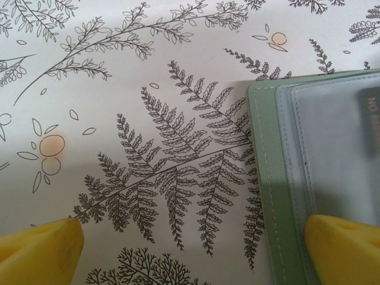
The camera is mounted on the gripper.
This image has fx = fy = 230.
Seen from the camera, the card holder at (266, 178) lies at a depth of 9.9 centimeters.
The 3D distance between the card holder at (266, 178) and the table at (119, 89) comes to 8.3 centimeters.
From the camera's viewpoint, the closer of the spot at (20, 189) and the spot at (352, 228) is the spot at (352, 228).
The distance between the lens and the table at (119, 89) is 11.7 centimeters.
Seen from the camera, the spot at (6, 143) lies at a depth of 11.4 centimeters.
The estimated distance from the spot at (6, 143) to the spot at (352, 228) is 15.4 centimeters.
